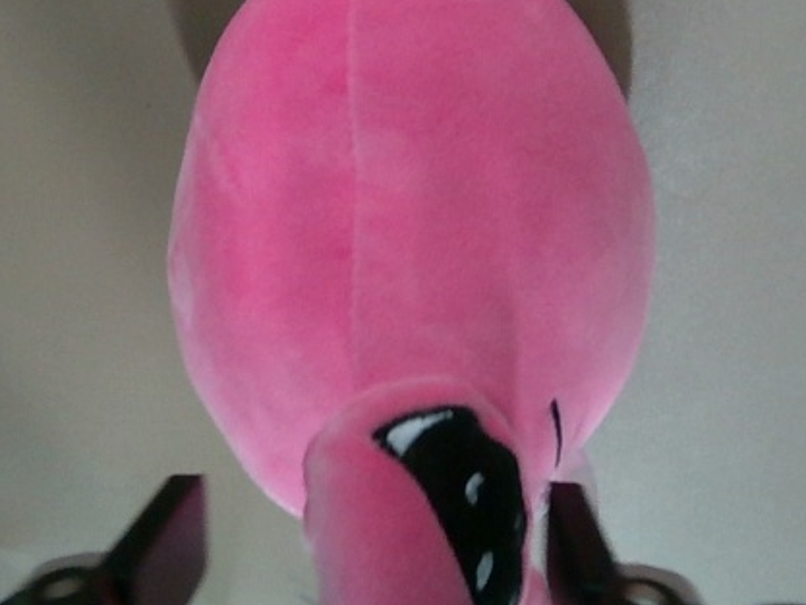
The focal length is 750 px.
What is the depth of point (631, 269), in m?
0.176
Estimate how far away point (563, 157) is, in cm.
15.9
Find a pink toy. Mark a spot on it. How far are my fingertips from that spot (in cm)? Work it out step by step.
Where the fingertips would meet: pixel (374, 540), depth ≈ 16.4 cm
Pink toy: pixel (408, 267), depth ≈ 14.4 cm
Ahead = object depth − fingertip depth = 14.4 − 16.4 = -2.0 cm
Right of the fingertips ≈ 0.8 cm
Down from the fingertips ≈ -6.0 cm
Distance = √(ahead² + right² + down²) = √((-2.0)² + 0.8² + (-6.0)²) = 6.4 cm
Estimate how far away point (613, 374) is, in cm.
17.9
